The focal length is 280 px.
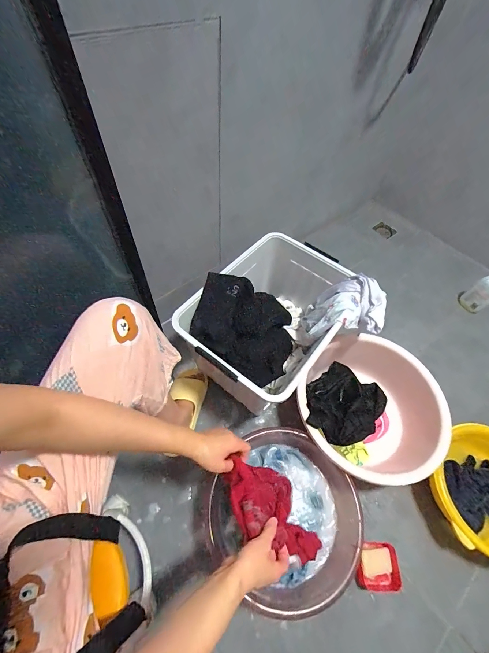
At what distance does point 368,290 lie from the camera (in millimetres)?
693

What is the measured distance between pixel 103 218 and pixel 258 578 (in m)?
0.59

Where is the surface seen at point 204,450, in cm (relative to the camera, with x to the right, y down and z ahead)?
(-6.8, 21.1, 47.8)

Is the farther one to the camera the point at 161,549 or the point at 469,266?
the point at 469,266

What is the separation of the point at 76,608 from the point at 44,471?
17.7cm

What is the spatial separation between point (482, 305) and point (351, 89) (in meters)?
0.89

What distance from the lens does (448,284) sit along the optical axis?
117.2cm

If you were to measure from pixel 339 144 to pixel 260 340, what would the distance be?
792 millimetres

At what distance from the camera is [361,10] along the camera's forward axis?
2.108ft

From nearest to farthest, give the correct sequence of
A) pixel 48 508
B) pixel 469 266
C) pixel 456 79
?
pixel 48 508, pixel 456 79, pixel 469 266

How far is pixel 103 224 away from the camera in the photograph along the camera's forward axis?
0.46 m

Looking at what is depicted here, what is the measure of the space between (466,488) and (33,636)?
0.94 m

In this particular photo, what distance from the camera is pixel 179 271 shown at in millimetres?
1044

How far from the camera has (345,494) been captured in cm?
75.2

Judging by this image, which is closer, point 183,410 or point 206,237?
point 183,410

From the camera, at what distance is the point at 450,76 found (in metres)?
0.93

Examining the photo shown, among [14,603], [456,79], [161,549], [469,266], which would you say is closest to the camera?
[14,603]

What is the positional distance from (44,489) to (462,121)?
157.6cm

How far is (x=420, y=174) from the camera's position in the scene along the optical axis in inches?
46.32

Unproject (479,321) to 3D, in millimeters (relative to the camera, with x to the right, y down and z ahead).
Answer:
(901, -20, 1080)

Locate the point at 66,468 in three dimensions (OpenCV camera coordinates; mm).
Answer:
(-262, 208, 415)

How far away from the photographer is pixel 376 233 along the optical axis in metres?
1.34
